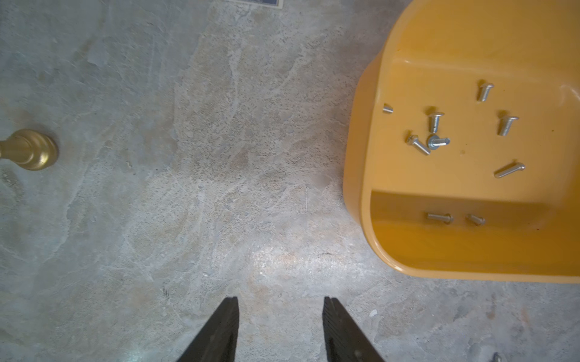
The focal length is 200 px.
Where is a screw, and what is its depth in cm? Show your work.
Pixel: (414, 141)
Endpoints: (408, 137), (429, 149)
Apparent size = √((429 − 408)² + (149 − 137)²) = 24 px
True size ≈ 2.2 cm
Distance = focal length × true size / apparent size = 200 × 2.2 / 24 = 18.3 cm
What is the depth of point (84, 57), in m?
0.153
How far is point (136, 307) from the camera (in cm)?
18.9
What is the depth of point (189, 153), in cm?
17.1
